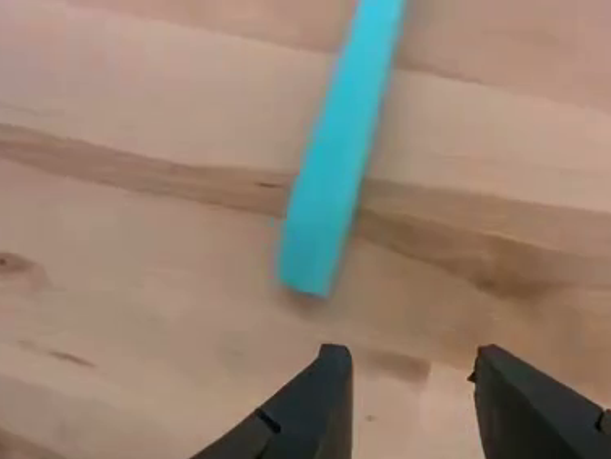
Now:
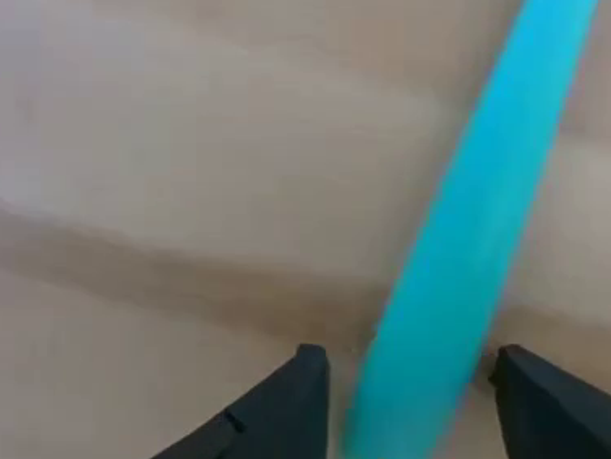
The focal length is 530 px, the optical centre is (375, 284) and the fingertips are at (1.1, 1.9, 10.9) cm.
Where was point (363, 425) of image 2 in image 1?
[288, 251]
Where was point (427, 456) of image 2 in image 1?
[329, 274]
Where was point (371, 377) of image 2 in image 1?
[292, 227]
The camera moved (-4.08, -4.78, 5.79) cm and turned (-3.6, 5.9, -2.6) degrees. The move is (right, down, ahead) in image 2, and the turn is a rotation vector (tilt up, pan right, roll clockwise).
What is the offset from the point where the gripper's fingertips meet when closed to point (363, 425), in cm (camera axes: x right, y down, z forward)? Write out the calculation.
Match in image 1: (288, 251)
Lens distortion: small
Without the rotation = (288, 251) rotated by (3.6, -5.9, 2.6) degrees = (232, 211)
Parallax in y = 211 − 425 = -214 px
Pixels from centre = 211 − 284 = -73 px
Depth = (focal length × move down − pixels from centre × move ahead) / parallax = (530 × (-4.78) − (-73) × 5.79) / (-214) = (-2533.4 − (-422.67)) / (-214) = -2110.73 / (-214) = 9.9 cm
Right of the camera = (x − centre x) × depth / focal length = (363 − 375) × 9.9 / 530 = -0.2 cm
Down from the camera = (y − centre y) × depth / focal length = (425 − 284) × 9.9 / 530 = 2.6 cm
From the fingertips = (right, down, depth) − fingertips = (-0.2, 2.6, 9.9) − (1.1, 1.9, 10.9) = (-1.3, 0.7, -1.0) cm
Is that point where the fingertips would close? yes
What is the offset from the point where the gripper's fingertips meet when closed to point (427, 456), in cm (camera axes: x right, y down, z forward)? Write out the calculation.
Match in image 1: (329, 274)
Lens distortion: small
Without the rotation = (329, 274) rotated by (3.6, -5.9, 2.6) degrees = (274, 237)
Parallax in y = 237 − 456 = -219 px
Pixels from centre = 237 − 284 = -47 px
Depth = (focal length × move down − pixels from centre × move ahead) / parallax = (530 × (-4.78) − (-47) × 5.79) / (-219) = (-2533.4 − (-272.13)) / (-219) = -2261.27 / (-219) = 10.3 cm
Right of the camera = (x − centre x) × depth / focal length = (427 − 375) × 10.3 / 530 = 1.0 cm
Down from the camera = (y − centre y) × depth / focal length = (456 − 284) × 10.3 / 530 = 3.3 cm
From the fingertips = (right, down, depth) − fingertips = (1.0, 3.3, 10.3) − (1.1, 1.9, 10.9) = (-0.1, 1.4, -0.6) cm
Is that point where the fingertips would close? maybe
